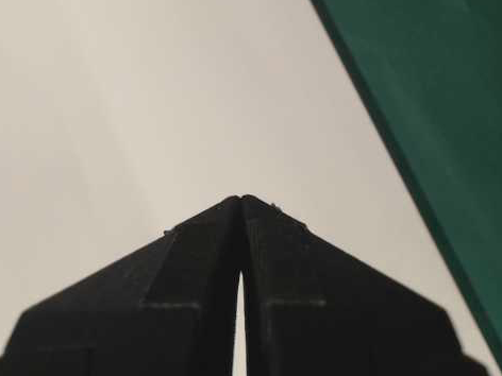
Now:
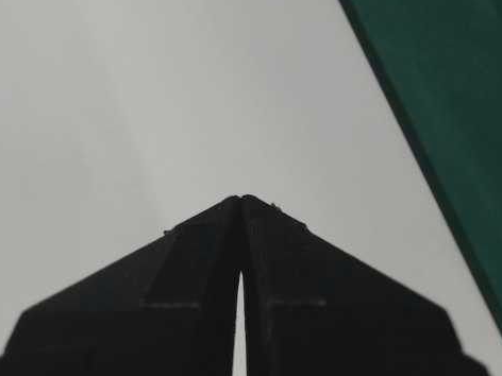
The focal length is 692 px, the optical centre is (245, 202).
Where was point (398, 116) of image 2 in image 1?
[373, 116]
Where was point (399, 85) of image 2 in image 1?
[373, 84]
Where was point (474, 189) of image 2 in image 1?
[452, 188]
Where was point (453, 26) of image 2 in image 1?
[427, 23]
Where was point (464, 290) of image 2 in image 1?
[443, 290]
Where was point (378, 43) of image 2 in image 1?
[351, 42]
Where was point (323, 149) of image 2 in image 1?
[298, 151]
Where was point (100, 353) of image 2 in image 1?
on the gripper
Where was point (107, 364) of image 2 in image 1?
on the gripper
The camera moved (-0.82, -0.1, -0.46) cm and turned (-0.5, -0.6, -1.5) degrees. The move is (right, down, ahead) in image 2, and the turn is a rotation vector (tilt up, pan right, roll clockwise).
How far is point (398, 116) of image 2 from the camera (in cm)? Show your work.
In image 1: (373, 116)
Lens distortion: small
Corrected for the turn = (373, 116) rotated by (0.5, 0.6, 1.5) degrees = (383, 113)
Shift in x = 383 - 398 = -15 px
Pixels from centre = 383 - 245 = 138 px
Depth = (focal length * move right - pixels from centre * move ahead) / shift = (692 * (-0.82) - 138 * (-0.46)) / (-15) = (-567.44 - (-63.48)) / (-15) = -503.96 / (-15) = 33.6 cm
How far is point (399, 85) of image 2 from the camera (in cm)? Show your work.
In image 1: (373, 84)
Lens distortion: small
Corrected for the turn = (373, 84) rotated by (0.5, 0.6, 1.5) degrees = (384, 81)
Shift in x = 384 - 399 = -15 px
Pixels from centre = 384 - 245 = 139 px
Depth = (focal length * move right - pixels from centre * move ahead) / shift = (692 * (-0.82) - 139 * (-0.46)) / (-15) = (-567.44 - (-63.94)) / (-15) = -503.5 / (-15) = 33.6 cm
